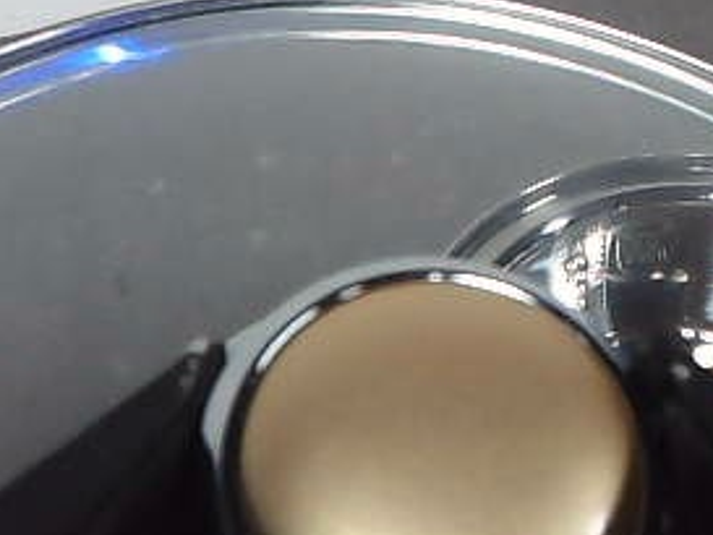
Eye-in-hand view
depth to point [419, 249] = 24.3 centimeters
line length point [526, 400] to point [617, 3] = 75.2 centimeters
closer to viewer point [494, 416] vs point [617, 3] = point [494, 416]
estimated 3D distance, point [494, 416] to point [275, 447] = 1.9 centimeters
